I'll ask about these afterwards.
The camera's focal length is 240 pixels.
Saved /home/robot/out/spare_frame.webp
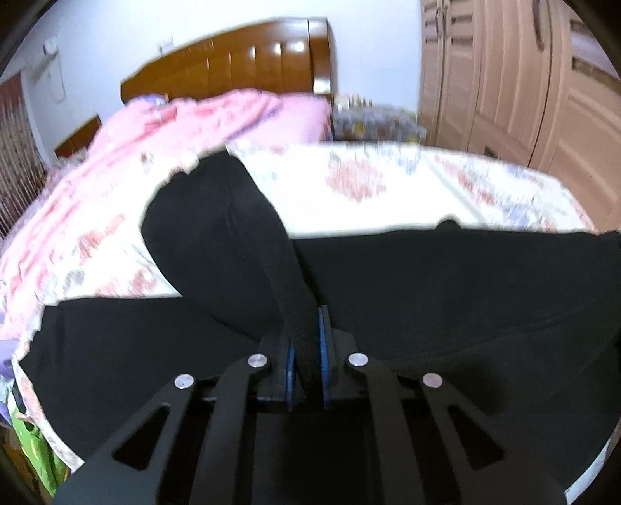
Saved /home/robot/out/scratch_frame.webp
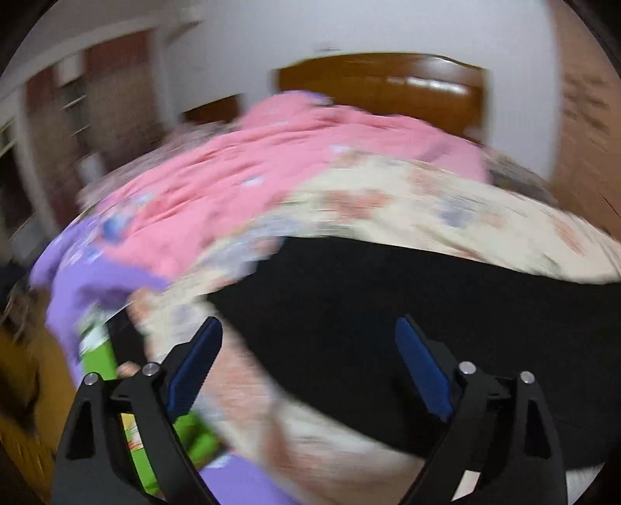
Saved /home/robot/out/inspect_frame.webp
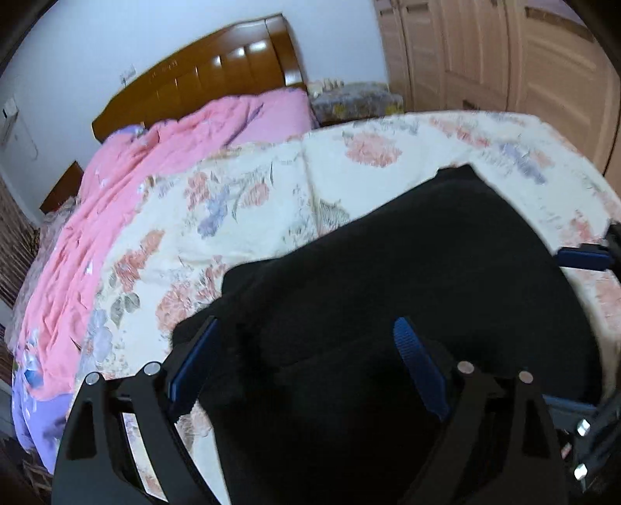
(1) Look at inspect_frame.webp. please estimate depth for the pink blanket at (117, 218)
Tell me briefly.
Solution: About 58.3 centimeters.
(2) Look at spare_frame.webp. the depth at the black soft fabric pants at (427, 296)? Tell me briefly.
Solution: About 16.4 centimeters.
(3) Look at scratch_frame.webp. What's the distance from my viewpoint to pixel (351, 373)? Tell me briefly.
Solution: Close to 17.0 centimeters.
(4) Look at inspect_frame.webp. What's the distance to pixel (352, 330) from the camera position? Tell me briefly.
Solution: I'd say 13.6 centimeters.
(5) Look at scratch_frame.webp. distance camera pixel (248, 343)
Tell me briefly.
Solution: The depth is 20.2 centimeters.
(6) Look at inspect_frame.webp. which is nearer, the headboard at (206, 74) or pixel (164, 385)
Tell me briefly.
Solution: I'd say pixel (164, 385).
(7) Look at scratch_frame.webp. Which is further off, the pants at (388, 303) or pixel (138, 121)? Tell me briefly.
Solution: Pixel (138, 121) sits farther back.
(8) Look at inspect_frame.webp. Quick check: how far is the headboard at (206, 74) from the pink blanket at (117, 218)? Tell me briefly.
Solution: It's about 120.0 centimeters.
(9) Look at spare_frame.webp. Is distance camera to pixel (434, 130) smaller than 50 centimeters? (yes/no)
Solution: no
